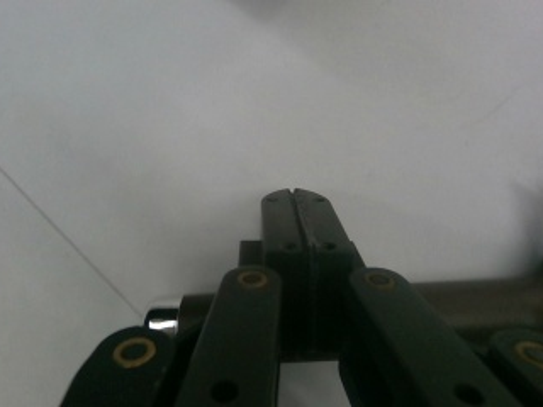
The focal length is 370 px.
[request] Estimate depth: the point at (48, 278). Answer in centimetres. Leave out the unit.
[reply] 11.6
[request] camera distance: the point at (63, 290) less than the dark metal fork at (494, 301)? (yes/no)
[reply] no
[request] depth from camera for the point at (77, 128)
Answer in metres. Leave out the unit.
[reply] 0.122
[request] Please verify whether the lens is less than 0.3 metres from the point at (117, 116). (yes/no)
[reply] yes
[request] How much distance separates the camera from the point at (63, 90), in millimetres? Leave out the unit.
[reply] 124
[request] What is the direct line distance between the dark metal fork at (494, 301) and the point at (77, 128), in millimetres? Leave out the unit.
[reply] 132
